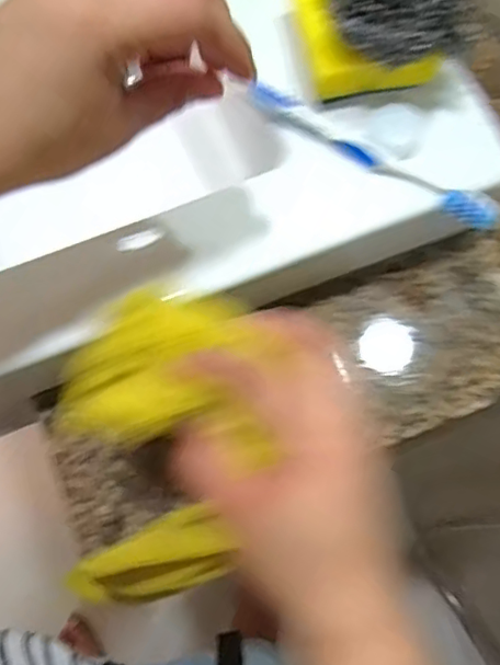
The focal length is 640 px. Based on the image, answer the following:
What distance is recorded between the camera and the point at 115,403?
29.2 cm

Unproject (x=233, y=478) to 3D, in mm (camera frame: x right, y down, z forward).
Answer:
(-7, 63, 274)

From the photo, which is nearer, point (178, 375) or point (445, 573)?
point (178, 375)

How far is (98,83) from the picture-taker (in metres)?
0.23

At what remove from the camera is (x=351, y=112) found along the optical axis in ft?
1.30

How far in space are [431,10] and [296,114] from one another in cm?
9.0

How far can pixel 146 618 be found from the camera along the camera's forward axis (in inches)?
45.69

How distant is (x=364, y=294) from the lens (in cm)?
43.0

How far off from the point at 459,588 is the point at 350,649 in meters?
0.98

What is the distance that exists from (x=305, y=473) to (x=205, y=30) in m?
0.18

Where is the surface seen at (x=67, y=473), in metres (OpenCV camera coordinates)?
(-0.113, 0.088, 0.391)

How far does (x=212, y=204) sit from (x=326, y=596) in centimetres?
23.3

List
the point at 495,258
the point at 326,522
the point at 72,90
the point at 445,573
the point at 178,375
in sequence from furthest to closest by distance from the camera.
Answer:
the point at 445,573, the point at 495,258, the point at 178,375, the point at 326,522, the point at 72,90

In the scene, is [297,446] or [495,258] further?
[495,258]

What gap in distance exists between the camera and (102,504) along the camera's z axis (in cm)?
38.4

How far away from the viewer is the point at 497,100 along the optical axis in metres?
0.49

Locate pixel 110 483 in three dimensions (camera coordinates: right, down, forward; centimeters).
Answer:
(-8.6, 9.3, 38.7)

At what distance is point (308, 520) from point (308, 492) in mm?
11

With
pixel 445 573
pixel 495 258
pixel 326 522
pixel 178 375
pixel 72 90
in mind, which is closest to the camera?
pixel 72 90

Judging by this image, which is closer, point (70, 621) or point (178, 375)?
point (178, 375)

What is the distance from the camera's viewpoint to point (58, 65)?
225mm

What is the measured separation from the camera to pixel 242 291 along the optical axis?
381 mm

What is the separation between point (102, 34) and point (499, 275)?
12.30 inches
